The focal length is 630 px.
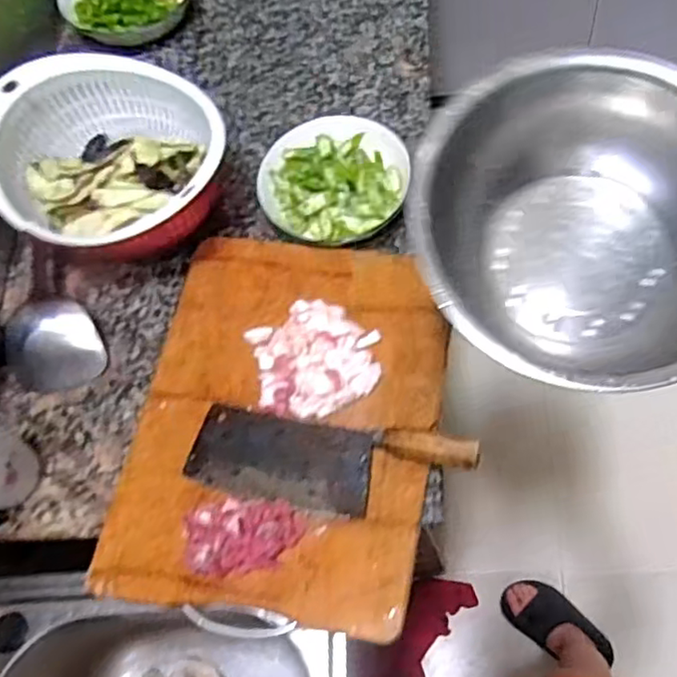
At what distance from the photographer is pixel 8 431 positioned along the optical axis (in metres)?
0.70

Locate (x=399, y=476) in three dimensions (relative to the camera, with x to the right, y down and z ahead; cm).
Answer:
(5.9, 13.2, 58.5)

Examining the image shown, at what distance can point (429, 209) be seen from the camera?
1.594 ft

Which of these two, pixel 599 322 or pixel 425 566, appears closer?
pixel 599 322

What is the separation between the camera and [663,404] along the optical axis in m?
1.19

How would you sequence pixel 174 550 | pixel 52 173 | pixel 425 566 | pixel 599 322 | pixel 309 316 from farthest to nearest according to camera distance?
pixel 425 566 → pixel 52 173 → pixel 309 316 → pixel 174 550 → pixel 599 322

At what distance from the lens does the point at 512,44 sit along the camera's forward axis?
4.929ft

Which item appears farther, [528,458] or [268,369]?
[528,458]

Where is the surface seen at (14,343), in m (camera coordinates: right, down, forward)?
(-0.329, 0.012, 0.728)

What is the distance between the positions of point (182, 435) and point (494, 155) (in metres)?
0.39

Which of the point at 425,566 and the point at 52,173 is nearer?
the point at 52,173

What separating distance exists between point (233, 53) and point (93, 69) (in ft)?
0.61

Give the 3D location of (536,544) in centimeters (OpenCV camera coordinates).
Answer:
(41.4, 43.1, 123.1)

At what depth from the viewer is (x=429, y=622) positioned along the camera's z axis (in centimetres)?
117.3

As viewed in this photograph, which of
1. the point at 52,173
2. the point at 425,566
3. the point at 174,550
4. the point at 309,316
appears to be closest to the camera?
the point at 174,550

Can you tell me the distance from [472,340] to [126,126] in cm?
56.1

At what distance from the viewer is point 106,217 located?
72.1 centimetres

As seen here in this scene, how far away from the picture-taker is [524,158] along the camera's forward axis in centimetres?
53.3

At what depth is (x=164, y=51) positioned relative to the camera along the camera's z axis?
925mm

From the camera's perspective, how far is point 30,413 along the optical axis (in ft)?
2.34

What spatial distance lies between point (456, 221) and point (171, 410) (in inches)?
13.66

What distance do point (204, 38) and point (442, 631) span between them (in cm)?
105.5

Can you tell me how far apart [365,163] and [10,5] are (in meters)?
0.47
